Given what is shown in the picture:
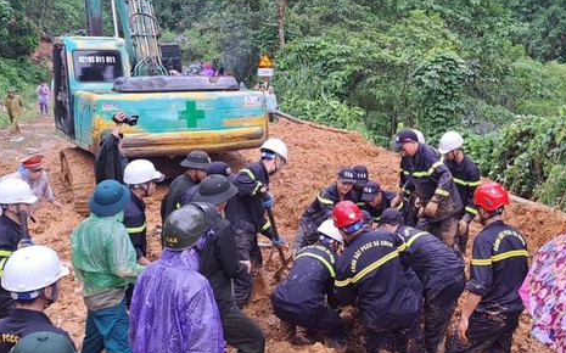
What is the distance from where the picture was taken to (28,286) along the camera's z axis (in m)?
2.99

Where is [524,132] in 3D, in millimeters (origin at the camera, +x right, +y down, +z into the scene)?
(3655, -672, 10203)

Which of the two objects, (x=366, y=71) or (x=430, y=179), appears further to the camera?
(x=366, y=71)

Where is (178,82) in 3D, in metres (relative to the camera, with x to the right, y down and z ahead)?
(-1.57, -1.41, 9.80)

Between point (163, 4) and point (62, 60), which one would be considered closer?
point (62, 60)

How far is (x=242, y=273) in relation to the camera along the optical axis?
14.9 ft

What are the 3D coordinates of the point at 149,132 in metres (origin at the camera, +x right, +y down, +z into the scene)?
(-1.87, -0.62, 9.10)

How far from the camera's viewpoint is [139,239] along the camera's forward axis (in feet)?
16.4

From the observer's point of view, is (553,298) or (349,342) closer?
(553,298)

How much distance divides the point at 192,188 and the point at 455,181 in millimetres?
2912

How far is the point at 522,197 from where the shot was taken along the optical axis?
9.72 metres

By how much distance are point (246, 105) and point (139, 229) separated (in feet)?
16.7

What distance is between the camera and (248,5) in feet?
76.3

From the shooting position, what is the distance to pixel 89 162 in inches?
396

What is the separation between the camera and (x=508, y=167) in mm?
10019

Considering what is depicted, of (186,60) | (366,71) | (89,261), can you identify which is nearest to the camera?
(89,261)

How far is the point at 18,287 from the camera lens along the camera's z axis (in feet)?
9.79

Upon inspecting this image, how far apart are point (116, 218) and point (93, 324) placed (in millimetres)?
763

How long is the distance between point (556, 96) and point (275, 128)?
982 centimetres

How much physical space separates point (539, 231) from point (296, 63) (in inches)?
541

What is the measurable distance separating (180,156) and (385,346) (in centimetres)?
572

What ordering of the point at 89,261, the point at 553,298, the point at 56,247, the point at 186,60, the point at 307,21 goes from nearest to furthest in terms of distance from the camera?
1. the point at 553,298
2. the point at 89,261
3. the point at 56,247
4. the point at 307,21
5. the point at 186,60

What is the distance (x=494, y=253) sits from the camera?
463 centimetres
